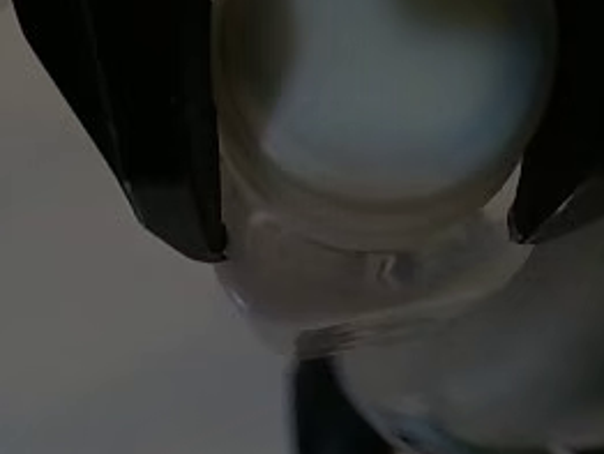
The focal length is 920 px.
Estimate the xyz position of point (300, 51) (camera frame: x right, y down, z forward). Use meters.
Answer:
(0.000, -0.017, 0.095)

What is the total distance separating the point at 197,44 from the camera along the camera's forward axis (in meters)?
0.079

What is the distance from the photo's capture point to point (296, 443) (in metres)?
0.571

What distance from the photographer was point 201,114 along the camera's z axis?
8.3 centimetres

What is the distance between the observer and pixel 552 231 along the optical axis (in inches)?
3.98

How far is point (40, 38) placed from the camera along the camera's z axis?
78 mm

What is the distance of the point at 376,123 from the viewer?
0.094m

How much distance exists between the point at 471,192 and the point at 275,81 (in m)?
0.023

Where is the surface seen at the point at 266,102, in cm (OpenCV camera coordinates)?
(-0.4, -1.2, 9.5)

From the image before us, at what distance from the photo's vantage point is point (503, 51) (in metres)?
0.094

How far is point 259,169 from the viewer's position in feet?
0.323

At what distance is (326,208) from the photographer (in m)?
0.098

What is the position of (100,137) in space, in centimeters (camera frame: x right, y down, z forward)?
(-1.8, -0.8, 8.3)
